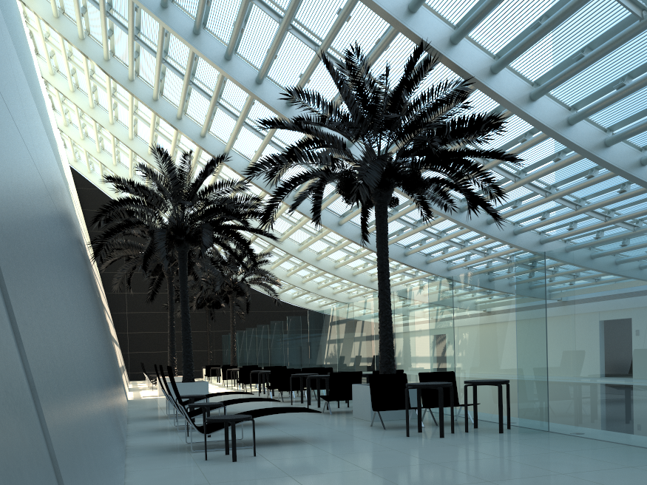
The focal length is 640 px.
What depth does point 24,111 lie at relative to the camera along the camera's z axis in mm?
7668

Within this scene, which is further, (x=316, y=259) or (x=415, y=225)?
(x=316, y=259)

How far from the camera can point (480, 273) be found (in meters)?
11.2

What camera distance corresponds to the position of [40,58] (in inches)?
1132

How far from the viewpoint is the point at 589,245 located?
28.2 ft

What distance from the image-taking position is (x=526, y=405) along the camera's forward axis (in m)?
9.04

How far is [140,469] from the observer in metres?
7.04

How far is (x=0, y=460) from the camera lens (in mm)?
1674

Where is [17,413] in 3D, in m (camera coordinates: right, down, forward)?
(-1.02, 0.56, 2.10)

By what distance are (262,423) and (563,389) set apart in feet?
18.0

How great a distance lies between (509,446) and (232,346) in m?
23.4

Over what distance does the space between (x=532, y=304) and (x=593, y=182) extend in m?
7.08

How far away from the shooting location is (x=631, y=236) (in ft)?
25.9

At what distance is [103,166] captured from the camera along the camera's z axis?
37.7 meters

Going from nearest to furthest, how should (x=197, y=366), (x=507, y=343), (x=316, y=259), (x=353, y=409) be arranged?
(x=507, y=343)
(x=353, y=409)
(x=316, y=259)
(x=197, y=366)

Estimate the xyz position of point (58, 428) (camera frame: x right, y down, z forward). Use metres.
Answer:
(-1.18, 0.81, 2.78)

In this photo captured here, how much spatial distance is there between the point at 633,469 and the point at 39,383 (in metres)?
5.67

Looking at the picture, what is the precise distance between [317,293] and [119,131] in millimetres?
13521

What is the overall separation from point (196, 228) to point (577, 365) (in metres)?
11.2

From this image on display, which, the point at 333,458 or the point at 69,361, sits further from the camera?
the point at 333,458

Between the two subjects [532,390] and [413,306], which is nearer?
[532,390]

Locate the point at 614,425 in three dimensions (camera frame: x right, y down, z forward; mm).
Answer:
(3696, 2286, 7828)

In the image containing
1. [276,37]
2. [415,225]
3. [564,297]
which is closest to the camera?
[564,297]
